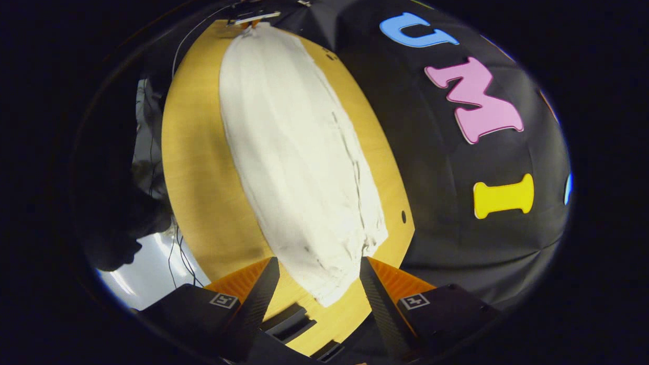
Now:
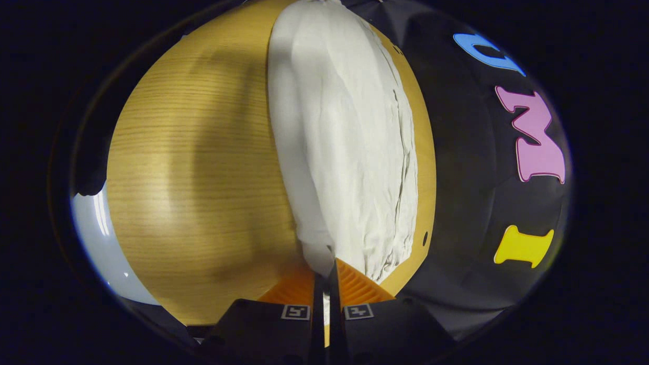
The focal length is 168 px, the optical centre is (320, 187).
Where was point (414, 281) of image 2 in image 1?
[412, 253]
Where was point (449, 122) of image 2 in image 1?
[391, 114]
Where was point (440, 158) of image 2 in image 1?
[393, 147]
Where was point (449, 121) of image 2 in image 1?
[391, 113]
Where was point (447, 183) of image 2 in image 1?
[406, 166]
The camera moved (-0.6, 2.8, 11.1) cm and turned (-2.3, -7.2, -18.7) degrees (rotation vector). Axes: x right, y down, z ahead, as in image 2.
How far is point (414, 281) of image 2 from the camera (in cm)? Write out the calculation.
In image 1: (412, 253)
Lens distortion: too large to triangulate
Depth by eye ≈ 55.6 cm
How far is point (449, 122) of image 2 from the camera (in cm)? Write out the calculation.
In image 1: (391, 114)
Lens distortion: too large to triangulate
Depth by eye ≈ 47.5 cm
